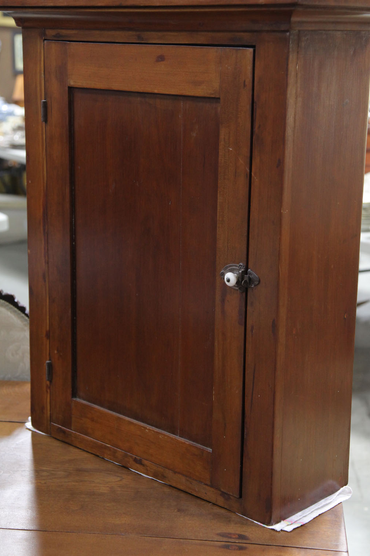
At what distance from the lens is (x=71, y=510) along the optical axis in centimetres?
126

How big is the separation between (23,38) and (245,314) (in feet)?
2.23

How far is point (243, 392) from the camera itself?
120 centimetres

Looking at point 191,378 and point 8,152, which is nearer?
point 191,378

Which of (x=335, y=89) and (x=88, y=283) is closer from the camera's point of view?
(x=335, y=89)

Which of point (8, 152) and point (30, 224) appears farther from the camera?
point (8, 152)

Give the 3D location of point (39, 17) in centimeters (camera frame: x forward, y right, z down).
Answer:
(131, -26, -47)

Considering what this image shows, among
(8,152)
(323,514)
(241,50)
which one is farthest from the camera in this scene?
(8,152)

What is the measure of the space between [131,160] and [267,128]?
0.30m

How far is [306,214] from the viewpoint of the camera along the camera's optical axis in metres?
1.14

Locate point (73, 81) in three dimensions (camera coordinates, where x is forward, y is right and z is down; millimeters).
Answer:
(1317, -201, -354)

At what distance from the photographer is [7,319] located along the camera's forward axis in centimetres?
176

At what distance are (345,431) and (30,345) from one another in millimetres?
646

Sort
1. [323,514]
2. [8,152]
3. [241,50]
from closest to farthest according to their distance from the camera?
1. [241,50]
2. [323,514]
3. [8,152]

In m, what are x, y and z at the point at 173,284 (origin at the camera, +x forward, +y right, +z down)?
(1.28, -0.02, 0.01)

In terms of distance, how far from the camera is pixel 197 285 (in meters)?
1.24

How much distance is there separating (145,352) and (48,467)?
291 mm

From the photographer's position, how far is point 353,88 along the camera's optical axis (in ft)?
3.86

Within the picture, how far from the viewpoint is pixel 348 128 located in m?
1.19

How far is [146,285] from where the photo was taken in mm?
1316

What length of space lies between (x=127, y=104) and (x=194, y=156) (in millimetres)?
171

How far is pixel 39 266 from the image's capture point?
1.46 meters

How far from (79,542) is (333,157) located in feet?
2.40
